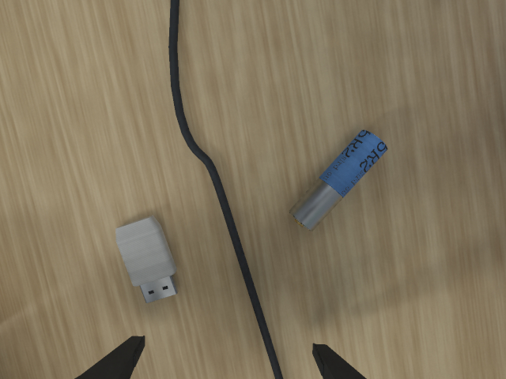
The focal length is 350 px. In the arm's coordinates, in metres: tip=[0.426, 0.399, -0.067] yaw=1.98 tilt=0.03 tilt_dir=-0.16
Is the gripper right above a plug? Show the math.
Plug: pixel (147, 258)
Spot straight below the gripper: (228, 328)
Offset right in the image ≈ -0.040 m
Offset up in the image ≈ 0.038 m
Image right, in the arm's axes = (cos(yaw), sin(yaw)) = (cos(1.98), sin(1.98)) = (-0.398, 0.917)
Image up, in the arm's axes = (-sin(yaw), cos(yaw)) = (-0.917, -0.398)
Move = offset right × image right + offset up × image up = -0.040 × (-0.398, 0.917) + 0.038 × (-0.917, -0.398) = (-0.019, -0.052) m
Target = tip + move = (0.426, 0.399) + (-0.019, -0.052) = (0.407, 0.347) m
Distance to move = √((-0.019)² + (-0.052)²) = 0.055 m
Lined up (within 0.02 m)? 0.055 ≥ 0.02, so no
